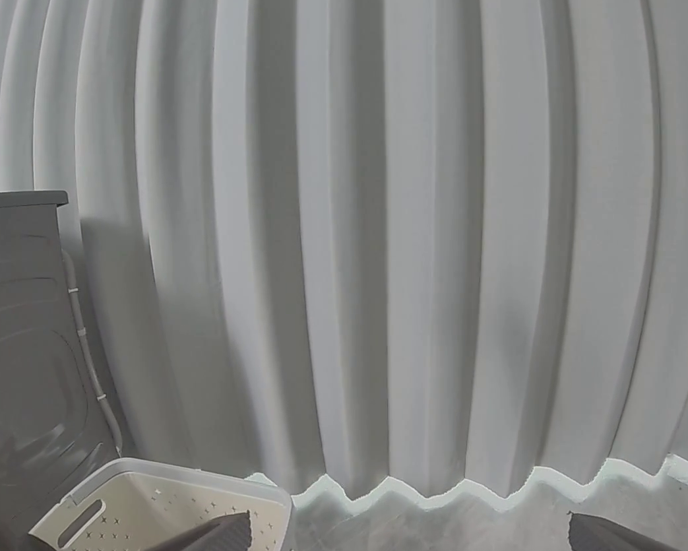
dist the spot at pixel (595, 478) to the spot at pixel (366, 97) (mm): 1146
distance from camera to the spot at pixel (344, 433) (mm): 751
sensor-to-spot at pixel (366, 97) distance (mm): 684
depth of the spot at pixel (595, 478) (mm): 701
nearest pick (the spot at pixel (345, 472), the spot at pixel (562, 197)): spot at pixel (562, 197)
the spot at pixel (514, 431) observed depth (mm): 679
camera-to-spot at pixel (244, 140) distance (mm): 692
